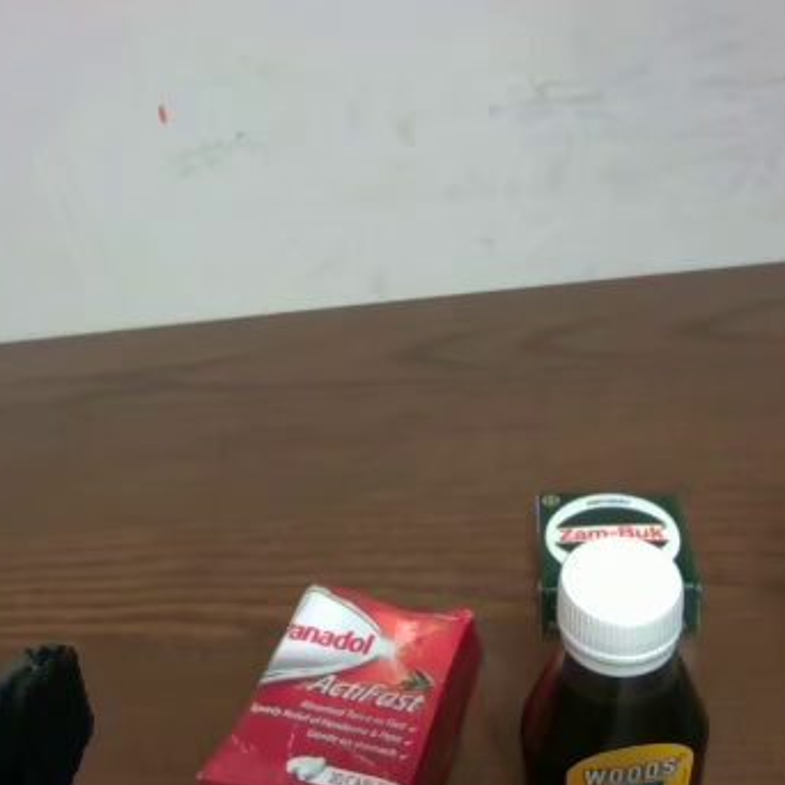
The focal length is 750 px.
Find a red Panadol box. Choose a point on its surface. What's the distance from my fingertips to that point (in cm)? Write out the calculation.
Where the fingertips would meet: pixel (414, 679), depth ≈ 9.5 cm
Red Panadol box: pixel (336, 749), depth ≈ 23.6 cm
Forward = object depth - fingertip depth = 23.6 - 9.5 = 14.1 cm
Right of the fingertips ≈ -2.6 cm
Down from the fingertips ≈ 7.3 cm
Straight-line distance = sqrt(forward^2 + right^2 + down^2) = sqrt(14.1^2 + (-2.6)^2 + 7.3^2) = 16.1 cm
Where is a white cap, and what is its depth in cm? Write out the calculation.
Pixel: (623, 607)
Opposite edges: (619, 538), (619, 675)
Size in the image = 675 - 538 = 137 px
Physical size ≈ 3.4 cm
Distance = focal length * physical size / size in the image = 750 * 3.4 / 137 = 18.6 cm
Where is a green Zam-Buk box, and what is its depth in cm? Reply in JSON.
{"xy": [581, 517], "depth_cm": 32.9}
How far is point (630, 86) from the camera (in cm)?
52.6
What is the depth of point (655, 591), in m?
0.178
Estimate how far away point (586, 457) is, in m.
0.412
